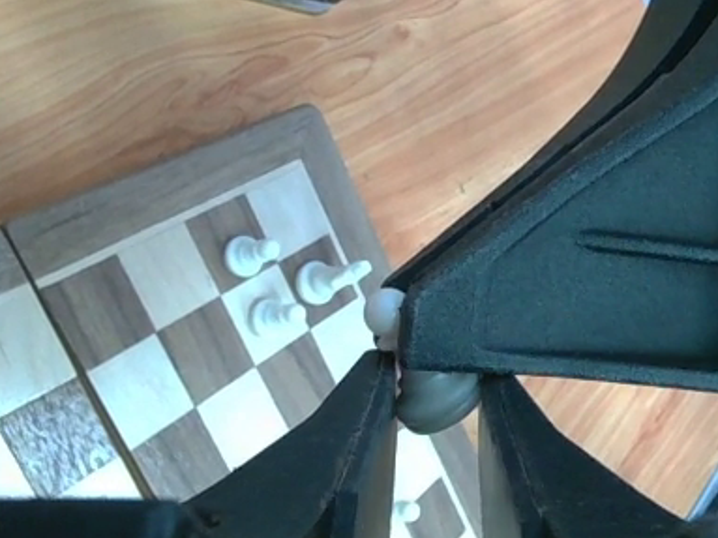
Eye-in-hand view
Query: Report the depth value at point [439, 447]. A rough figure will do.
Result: Close to 37 centimeters.
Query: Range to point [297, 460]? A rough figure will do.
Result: It's roughly 9 centimeters from the lens.
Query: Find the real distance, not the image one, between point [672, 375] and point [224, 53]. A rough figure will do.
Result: Around 28 centimeters, point to point.
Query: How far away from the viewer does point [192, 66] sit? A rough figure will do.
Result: Close to 35 centimeters.
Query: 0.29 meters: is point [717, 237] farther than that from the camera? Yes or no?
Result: no
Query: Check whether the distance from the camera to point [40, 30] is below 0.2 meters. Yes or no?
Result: no
